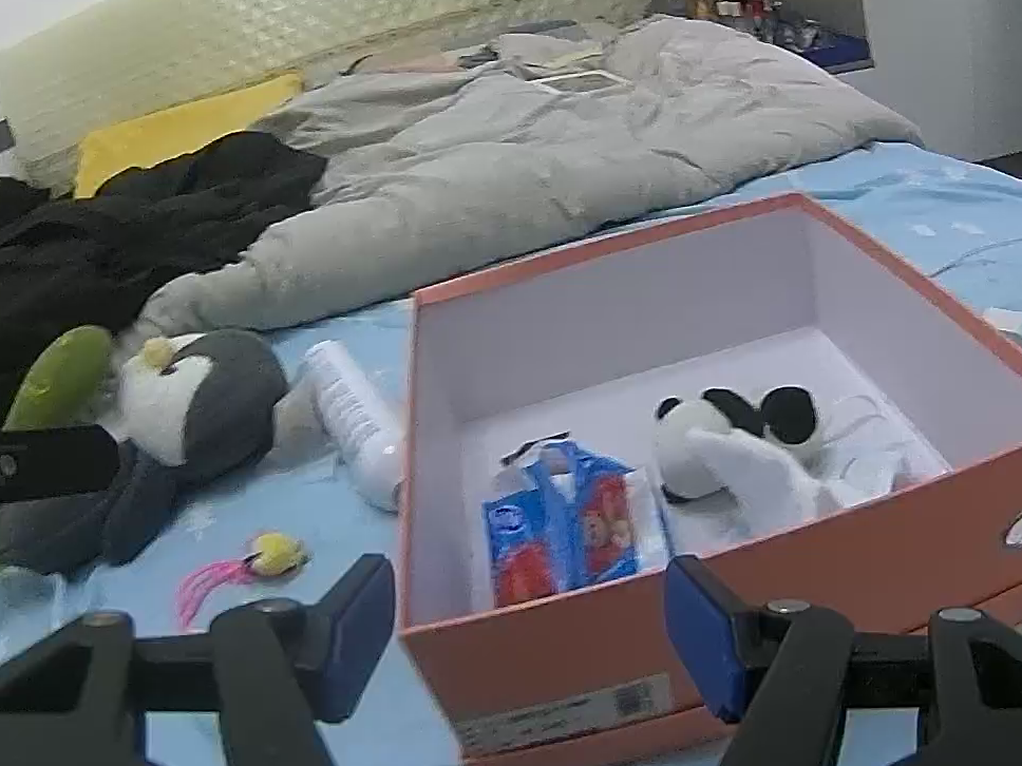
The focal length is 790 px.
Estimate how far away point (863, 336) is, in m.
0.52
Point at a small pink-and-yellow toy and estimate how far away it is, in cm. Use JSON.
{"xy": [248, 567], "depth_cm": 52.4}
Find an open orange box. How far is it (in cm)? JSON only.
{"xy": [919, 519], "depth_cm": 28.2}
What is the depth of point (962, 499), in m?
0.28
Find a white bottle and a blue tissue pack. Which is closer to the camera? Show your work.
White bottle: pixel (359, 408), depth: about 57.3 cm
Blue tissue pack: pixel (570, 530), depth: about 37.4 cm
Compare the depths: 37.4 < 57.3
Answer: blue tissue pack
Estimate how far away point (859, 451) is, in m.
0.46
